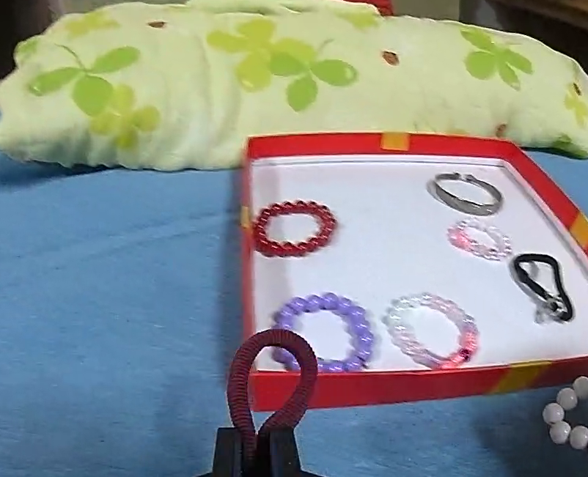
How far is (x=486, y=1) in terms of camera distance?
99.7cm

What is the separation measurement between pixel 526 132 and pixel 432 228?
25.4 cm

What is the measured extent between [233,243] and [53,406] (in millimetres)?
167

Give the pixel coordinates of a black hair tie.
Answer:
[545, 286]

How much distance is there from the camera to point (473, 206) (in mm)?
345

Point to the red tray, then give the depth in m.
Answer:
(454,383), 0.202 m

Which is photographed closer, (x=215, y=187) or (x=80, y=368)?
(x=80, y=368)

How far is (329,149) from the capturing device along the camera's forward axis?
0.41 m

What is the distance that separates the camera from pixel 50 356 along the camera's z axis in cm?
22.8

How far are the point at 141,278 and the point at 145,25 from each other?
12.62 inches

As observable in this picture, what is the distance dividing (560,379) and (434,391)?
0.08 meters

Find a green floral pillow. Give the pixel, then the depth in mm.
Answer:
(285,79), 436 mm

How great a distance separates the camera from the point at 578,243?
0.32 meters

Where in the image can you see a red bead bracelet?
[294, 229]

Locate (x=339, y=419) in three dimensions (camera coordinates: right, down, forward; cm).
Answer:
(2.3, 8.6, 20.3)

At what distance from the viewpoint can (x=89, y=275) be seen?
0.29 metres

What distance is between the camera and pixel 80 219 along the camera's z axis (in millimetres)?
351

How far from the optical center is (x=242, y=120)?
0.42 m

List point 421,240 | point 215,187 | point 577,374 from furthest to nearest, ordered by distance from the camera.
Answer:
point 215,187 > point 421,240 > point 577,374

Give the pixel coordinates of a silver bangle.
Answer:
(465,190)

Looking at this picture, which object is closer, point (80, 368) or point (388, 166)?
point (80, 368)

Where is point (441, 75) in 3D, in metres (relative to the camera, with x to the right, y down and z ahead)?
(0.160, -0.180, 0.446)
